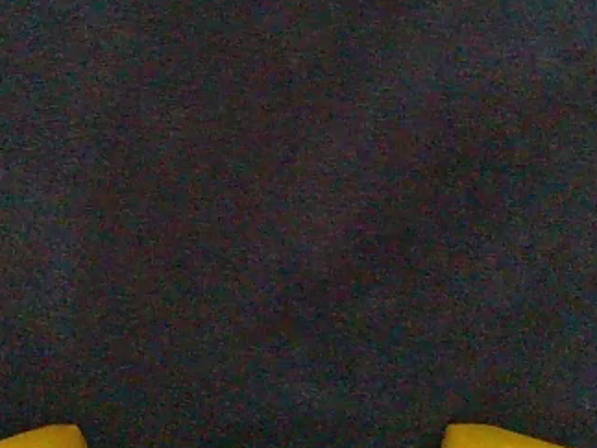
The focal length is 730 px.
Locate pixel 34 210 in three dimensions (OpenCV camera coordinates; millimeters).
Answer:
(-31, -2, 83)

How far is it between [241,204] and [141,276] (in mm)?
15

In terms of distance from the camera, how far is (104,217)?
83mm

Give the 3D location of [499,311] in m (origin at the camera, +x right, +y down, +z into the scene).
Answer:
(0.024, 0.010, 0.089)

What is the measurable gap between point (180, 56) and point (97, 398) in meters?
0.044

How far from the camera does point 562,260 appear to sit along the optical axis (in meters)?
0.088

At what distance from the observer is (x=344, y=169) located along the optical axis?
8.3 cm

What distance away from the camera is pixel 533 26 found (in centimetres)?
7.8

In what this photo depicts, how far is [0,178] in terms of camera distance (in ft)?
0.267

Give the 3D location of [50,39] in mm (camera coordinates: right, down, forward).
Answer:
(-27, -20, 77)

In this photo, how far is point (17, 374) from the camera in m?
0.088

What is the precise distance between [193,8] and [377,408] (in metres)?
0.053

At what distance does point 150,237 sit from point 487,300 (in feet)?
0.133

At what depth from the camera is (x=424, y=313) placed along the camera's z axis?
0.292ft

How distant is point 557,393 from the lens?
9.3cm

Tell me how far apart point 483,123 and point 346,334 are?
2.9 centimetres

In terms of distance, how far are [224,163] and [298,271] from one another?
16 millimetres

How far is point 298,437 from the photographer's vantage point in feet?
0.306
